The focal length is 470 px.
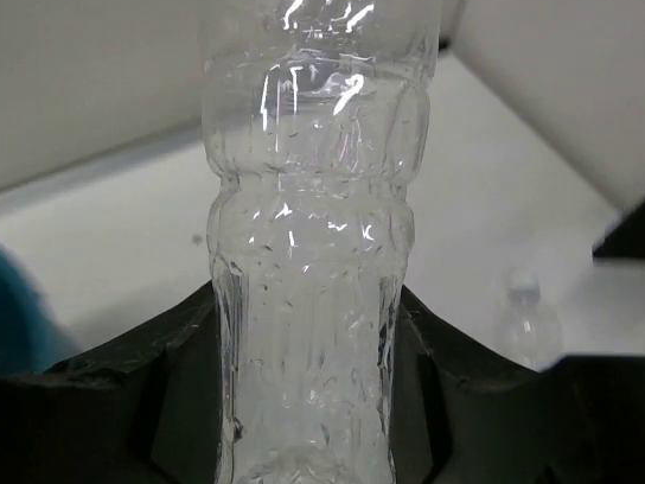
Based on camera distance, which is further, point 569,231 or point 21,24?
point 569,231

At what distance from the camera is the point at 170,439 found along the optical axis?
0.273ft

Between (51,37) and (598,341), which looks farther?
(598,341)

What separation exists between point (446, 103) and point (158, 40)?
444mm

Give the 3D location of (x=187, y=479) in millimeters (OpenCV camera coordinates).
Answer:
(-27, 48, 94)

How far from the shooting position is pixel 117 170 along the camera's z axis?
64.3 cm

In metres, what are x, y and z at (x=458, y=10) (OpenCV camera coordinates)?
(0.228, -0.388, 0.764)

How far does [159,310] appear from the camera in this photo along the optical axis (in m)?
0.539

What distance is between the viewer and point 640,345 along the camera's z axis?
547mm

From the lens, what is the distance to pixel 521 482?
5.1 cm

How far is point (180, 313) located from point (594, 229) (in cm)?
66.6

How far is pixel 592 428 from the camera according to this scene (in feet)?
0.122

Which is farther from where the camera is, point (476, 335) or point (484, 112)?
point (484, 112)

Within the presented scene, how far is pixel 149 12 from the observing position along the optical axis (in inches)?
20.68

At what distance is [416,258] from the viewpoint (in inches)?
23.42

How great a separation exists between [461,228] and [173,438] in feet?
1.903

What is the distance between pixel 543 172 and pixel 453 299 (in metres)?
0.268

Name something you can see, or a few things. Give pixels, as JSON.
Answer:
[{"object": "clear plastic bottle", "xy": [318, 158]}]
